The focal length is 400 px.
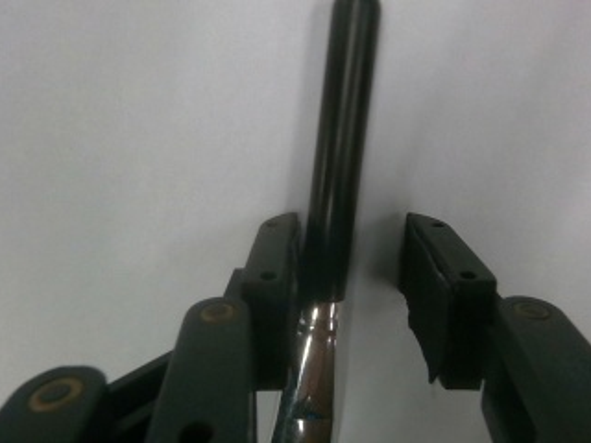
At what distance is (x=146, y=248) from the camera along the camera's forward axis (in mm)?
109

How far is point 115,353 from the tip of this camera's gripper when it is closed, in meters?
0.072

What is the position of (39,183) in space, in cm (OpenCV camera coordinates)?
(-6.7, -1.0, 10.7)

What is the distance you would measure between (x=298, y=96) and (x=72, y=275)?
0.077 m

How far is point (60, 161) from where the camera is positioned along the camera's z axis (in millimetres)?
106

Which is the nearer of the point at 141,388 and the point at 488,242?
the point at 141,388

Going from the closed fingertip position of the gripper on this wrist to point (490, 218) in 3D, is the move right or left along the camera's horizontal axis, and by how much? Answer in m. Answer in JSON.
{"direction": "right", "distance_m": 0.037}

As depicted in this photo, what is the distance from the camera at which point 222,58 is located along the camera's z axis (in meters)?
0.101

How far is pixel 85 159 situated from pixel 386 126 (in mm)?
78

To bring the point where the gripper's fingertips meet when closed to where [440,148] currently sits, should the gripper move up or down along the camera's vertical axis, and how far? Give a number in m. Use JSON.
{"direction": "up", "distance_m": 0.026}

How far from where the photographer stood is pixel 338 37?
94mm

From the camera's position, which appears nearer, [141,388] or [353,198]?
[141,388]

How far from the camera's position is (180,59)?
101 mm

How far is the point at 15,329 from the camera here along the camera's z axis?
0.114 meters

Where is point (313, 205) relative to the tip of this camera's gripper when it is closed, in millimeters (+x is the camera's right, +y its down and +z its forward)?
(-11, -11, -22)

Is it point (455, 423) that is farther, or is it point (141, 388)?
point (455, 423)

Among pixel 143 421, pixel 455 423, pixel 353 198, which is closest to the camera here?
pixel 143 421

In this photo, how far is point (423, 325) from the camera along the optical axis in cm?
7.8

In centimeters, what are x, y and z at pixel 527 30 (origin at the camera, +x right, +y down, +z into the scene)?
(5.8, -4.8, 9.7)

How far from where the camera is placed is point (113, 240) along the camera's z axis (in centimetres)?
10.9

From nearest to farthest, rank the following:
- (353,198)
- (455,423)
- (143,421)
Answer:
(143,421), (353,198), (455,423)

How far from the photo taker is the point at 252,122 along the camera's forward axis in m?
0.103

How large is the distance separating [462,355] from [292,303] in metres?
0.032

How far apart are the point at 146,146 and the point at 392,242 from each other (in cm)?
6.9

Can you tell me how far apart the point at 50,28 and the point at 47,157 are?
0.105ft

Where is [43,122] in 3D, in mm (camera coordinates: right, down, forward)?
(-64, -25, 105)
